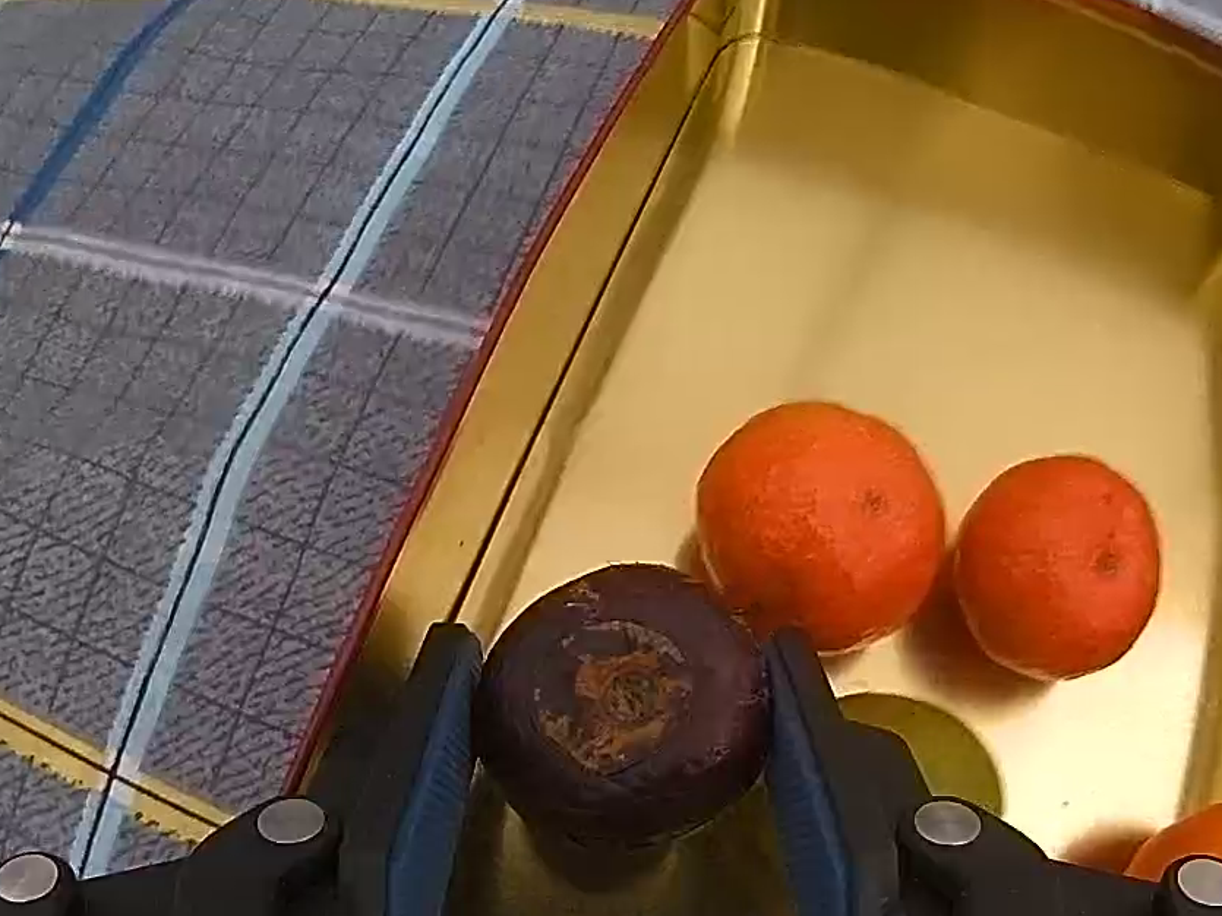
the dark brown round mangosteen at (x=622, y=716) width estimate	0.037 metres
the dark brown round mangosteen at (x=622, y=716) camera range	0.104 metres
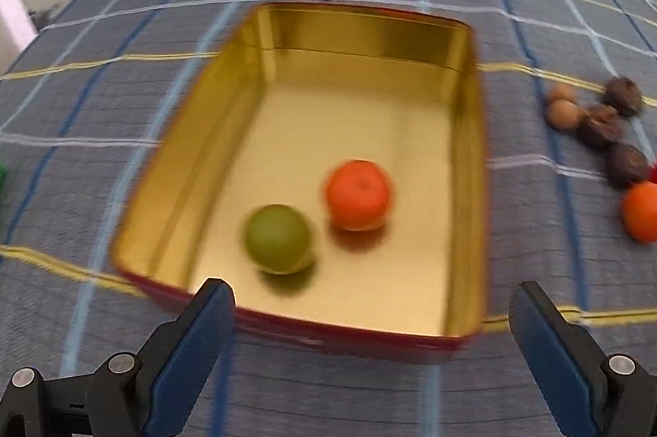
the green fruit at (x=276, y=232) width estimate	0.035 metres
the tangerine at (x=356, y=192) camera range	0.202 metres
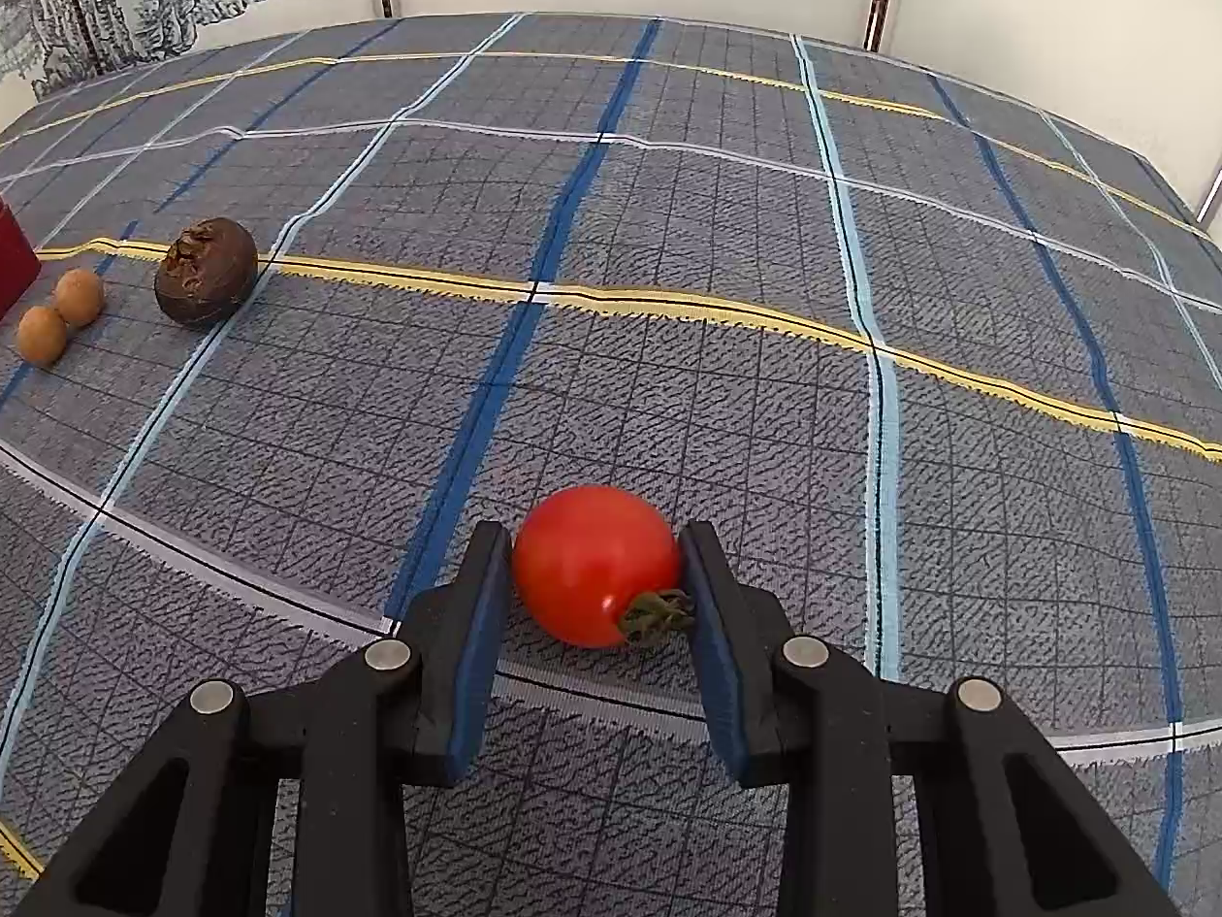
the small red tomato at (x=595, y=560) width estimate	0.030 metres
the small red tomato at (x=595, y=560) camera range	0.101 metres
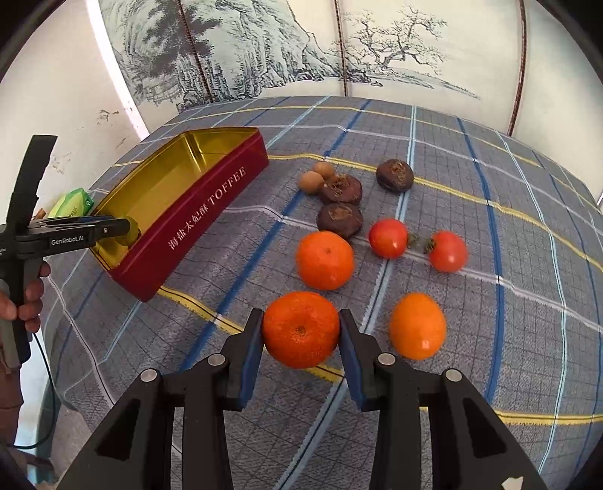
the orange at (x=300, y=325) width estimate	0.034 metres
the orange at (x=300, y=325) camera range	0.094 metres
